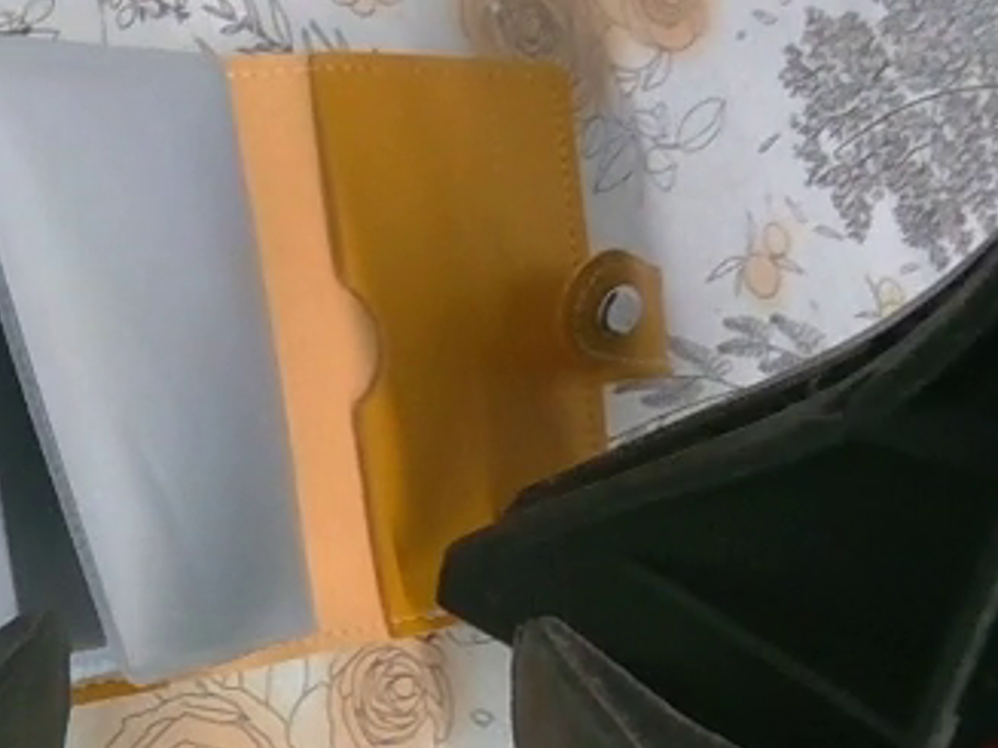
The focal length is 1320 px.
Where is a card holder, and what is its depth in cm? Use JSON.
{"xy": [212, 349], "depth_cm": 20.9}
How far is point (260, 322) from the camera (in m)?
0.216
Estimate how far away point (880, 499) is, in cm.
16.8
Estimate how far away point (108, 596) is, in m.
0.193
